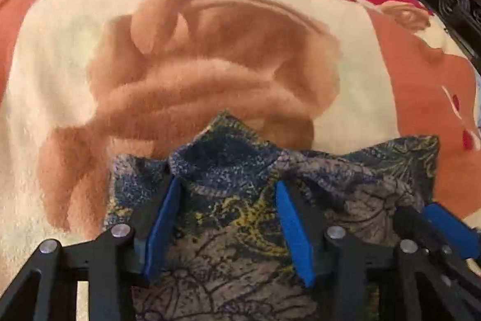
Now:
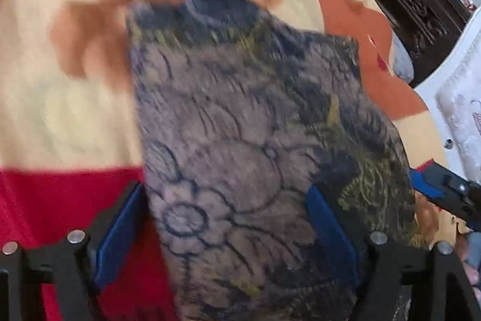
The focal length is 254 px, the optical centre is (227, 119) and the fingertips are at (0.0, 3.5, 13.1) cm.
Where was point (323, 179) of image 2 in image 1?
out of view
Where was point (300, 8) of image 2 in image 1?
[359, 100]
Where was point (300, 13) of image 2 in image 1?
[359, 108]
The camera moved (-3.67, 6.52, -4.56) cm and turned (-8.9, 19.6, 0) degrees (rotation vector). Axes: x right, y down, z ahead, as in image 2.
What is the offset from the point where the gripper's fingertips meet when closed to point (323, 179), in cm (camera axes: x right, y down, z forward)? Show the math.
Match in image 1: out of view, so can't triangulate
Depth ≈ 12.2 cm
Right of the camera ≈ 5.0 cm
Down from the camera ≈ 3.1 cm
Offset = (right, down, depth) - fingertips = (5.0, 3.1, 12.2) - (0.0, 3.5, 13.1) = (5.0, -0.4, -0.9) cm
Is that point where the fingertips would close? maybe
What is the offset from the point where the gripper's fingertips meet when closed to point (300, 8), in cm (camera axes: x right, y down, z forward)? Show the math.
Match in image 1: (359, 100)
Lens distortion: too large to triangulate
Depth ≈ 21.2 cm
Right of the camera ≈ 6.8 cm
Down from the camera ≈ -10.2 cm
Offset = (right, down, depth) - fingertips = (6.8, -10.2, 21.2) - (0.0, 3.5, 13.1) = (6.8, -13.7, 8.1) cm
Is that point where the fingertips would close? no
